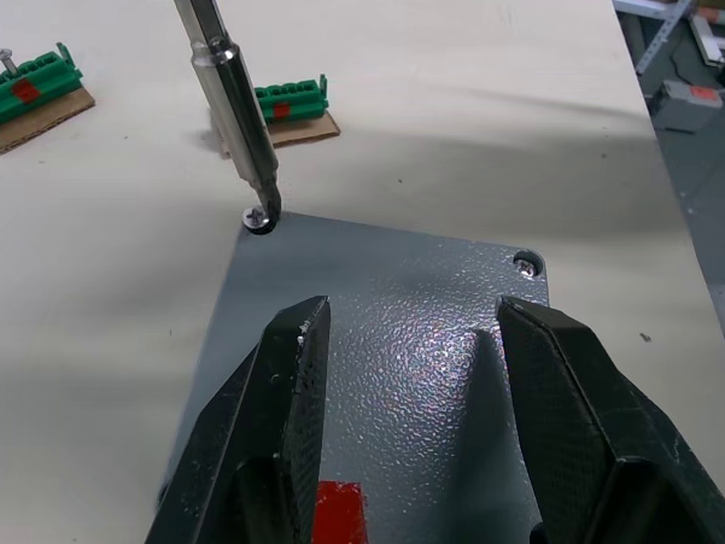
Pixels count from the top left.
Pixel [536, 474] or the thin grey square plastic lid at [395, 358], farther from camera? the thin grey square plastic lid at [395, 358]
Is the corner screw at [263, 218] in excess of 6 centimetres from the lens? yes
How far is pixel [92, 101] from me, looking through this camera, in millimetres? 194 millimetres
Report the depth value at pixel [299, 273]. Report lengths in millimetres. 129 millimetres
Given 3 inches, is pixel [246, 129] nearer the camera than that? no
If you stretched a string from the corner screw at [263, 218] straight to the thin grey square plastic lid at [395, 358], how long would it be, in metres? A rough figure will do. 0.07 metres
